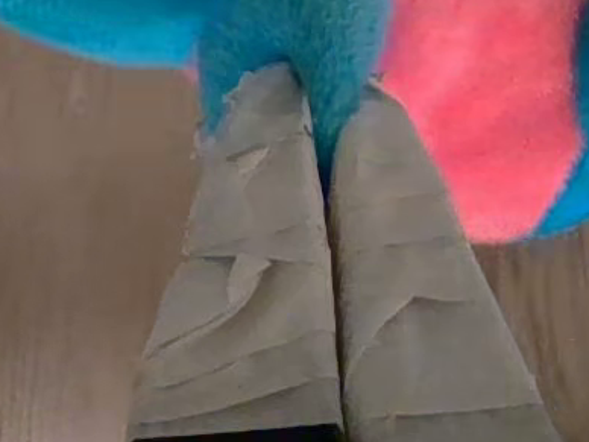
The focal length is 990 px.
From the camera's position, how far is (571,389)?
0.716 metres

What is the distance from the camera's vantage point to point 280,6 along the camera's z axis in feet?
0.436

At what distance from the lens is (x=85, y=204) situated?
1.800 feet

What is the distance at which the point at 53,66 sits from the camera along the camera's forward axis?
521mm

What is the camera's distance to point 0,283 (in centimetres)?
54.0

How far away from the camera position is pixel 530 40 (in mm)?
154
